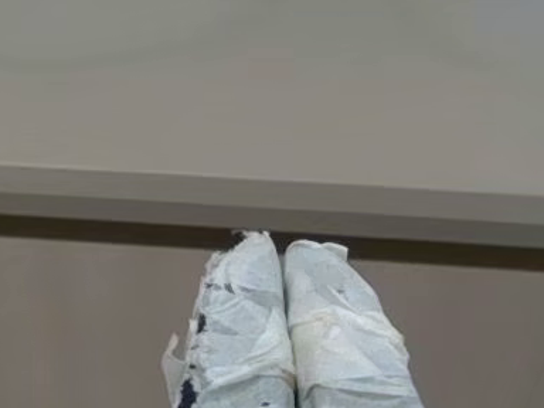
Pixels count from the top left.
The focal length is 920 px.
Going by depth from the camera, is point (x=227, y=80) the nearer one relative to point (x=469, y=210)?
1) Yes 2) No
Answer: 2
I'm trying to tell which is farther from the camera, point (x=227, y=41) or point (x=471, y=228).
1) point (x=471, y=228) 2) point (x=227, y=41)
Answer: 2
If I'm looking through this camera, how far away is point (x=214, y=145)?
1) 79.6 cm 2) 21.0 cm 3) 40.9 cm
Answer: 3
